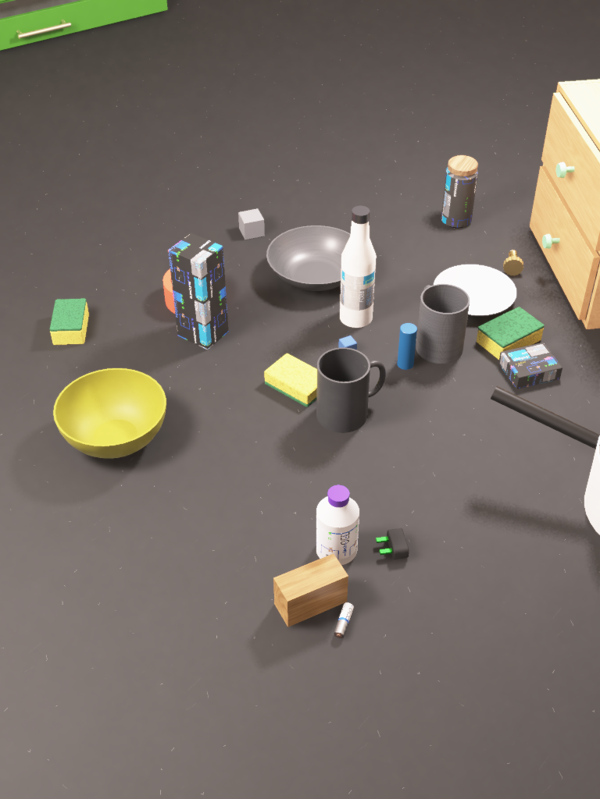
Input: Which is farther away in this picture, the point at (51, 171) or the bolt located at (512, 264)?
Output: point at (51, 171)
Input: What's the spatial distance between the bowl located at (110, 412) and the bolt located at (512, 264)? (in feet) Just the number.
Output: 2.7
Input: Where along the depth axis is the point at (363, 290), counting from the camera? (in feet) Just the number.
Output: 6.0
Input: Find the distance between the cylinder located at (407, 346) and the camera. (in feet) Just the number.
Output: 5.8
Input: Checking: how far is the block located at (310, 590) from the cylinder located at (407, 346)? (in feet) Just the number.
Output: 1.7
